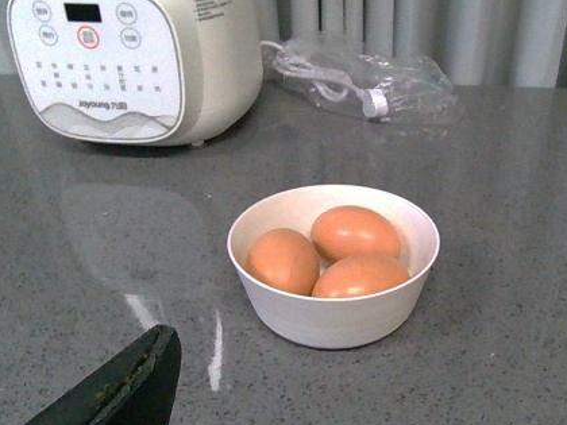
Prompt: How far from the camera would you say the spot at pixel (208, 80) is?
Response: Estimated at 0.489 m.

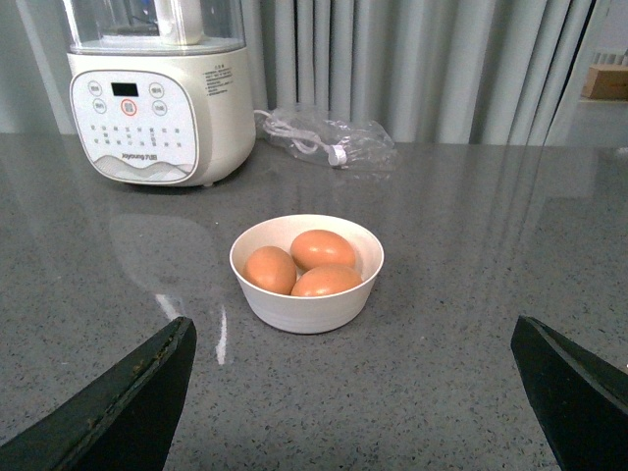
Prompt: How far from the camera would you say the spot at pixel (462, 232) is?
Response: Estimated at 0.429 m.

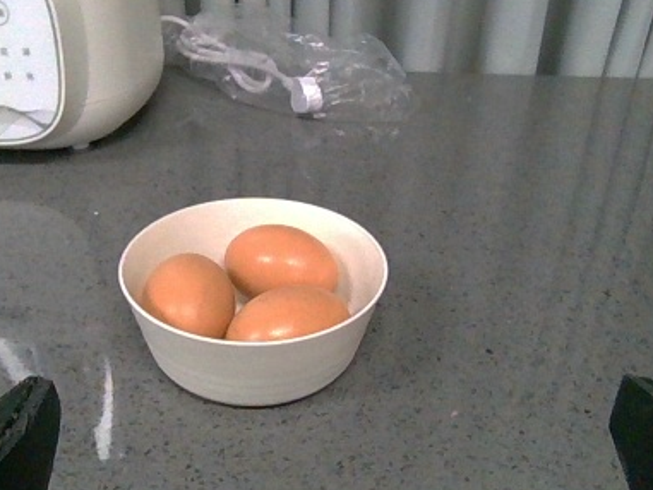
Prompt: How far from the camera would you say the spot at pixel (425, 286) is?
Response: Estimated at 0.377 m.

